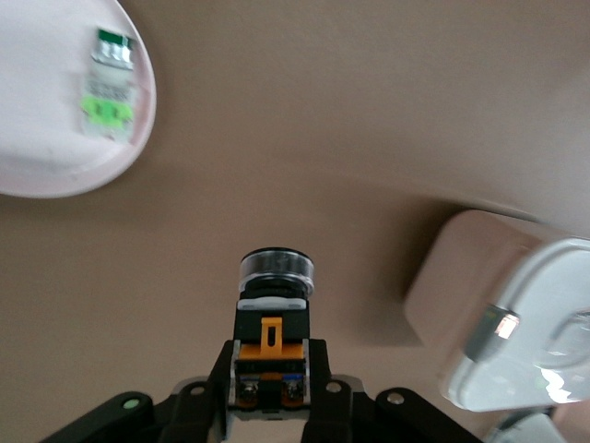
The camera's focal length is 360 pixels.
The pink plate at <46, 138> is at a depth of 29.1 centimeters.
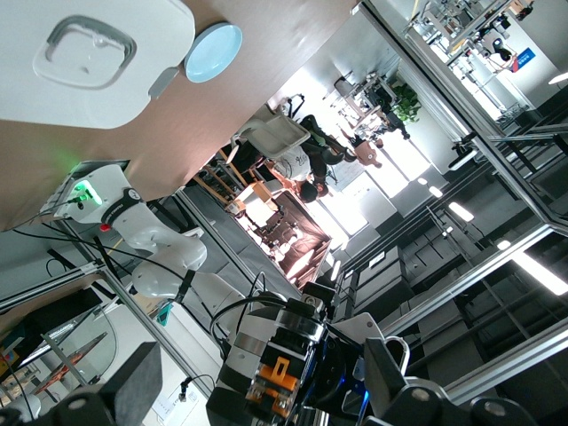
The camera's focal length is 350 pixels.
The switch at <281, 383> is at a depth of 23.3 centimeters.
